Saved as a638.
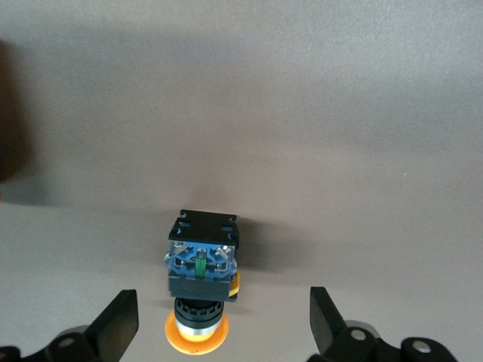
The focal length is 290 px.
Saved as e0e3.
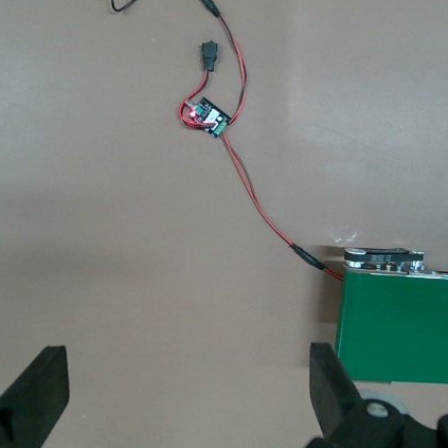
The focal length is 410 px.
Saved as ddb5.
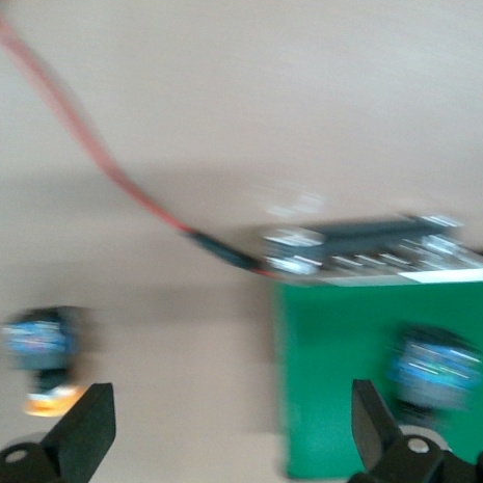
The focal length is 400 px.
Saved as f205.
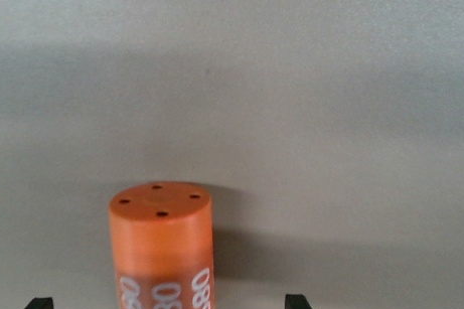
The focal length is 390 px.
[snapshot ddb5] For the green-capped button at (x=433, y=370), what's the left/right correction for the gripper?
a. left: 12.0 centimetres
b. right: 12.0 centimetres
b.
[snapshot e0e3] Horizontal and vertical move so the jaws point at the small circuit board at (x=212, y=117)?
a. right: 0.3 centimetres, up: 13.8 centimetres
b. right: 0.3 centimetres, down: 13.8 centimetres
a.
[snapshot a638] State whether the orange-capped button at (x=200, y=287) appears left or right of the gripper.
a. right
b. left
b.
